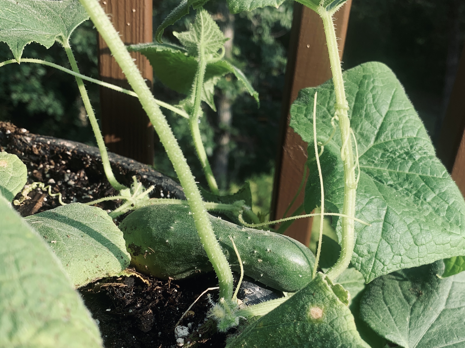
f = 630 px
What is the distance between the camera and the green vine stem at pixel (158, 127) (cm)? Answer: 29.4
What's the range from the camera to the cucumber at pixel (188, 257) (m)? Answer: 0.360
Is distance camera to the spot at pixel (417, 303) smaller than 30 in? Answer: yes
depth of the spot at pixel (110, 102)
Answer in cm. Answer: 51.0
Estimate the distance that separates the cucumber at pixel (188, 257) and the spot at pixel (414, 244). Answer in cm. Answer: 12.7
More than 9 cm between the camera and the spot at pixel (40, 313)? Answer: yes
